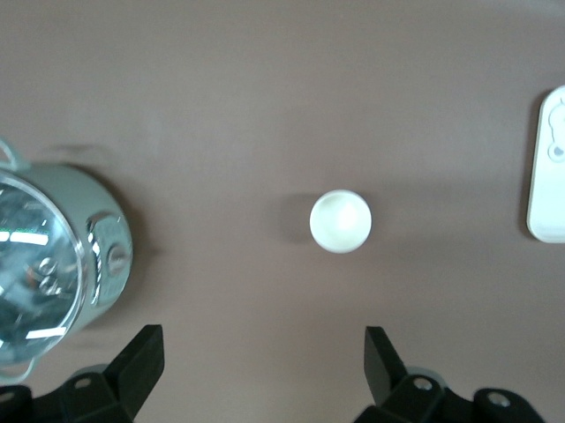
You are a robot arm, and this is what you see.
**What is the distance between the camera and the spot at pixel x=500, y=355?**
53.8 cm.

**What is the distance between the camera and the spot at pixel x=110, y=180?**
51.2 cm.

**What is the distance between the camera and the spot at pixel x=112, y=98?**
49.5 cm.

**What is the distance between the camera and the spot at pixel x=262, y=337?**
54.3 cm.

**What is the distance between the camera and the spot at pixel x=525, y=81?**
47.8 cm.

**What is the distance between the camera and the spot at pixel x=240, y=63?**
48.4 cm.

